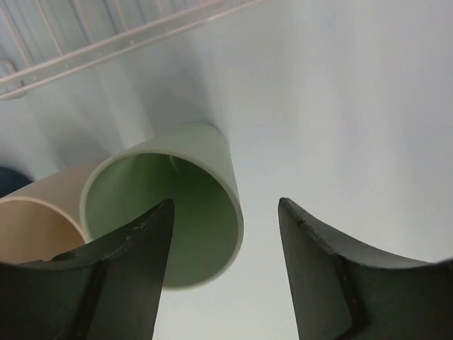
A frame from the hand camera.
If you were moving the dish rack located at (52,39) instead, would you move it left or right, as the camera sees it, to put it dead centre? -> right
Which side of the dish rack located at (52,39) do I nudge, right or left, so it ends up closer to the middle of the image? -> left
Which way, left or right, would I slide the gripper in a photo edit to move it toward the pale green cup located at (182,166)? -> left
